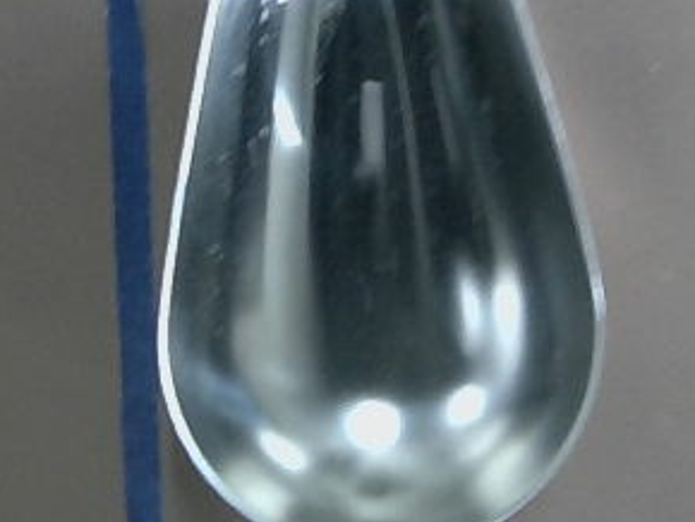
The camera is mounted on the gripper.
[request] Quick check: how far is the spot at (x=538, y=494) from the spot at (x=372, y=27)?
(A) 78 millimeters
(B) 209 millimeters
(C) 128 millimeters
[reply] C
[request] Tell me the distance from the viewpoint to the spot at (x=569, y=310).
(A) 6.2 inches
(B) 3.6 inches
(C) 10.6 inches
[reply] C
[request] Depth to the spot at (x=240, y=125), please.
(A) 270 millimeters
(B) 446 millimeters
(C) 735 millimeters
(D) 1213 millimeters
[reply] A
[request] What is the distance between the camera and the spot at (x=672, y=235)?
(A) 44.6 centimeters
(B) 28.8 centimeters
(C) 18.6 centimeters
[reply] B
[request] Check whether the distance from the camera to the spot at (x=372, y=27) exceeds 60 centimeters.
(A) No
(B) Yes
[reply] A
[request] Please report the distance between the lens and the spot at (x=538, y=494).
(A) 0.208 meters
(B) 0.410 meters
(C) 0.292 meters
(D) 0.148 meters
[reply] C
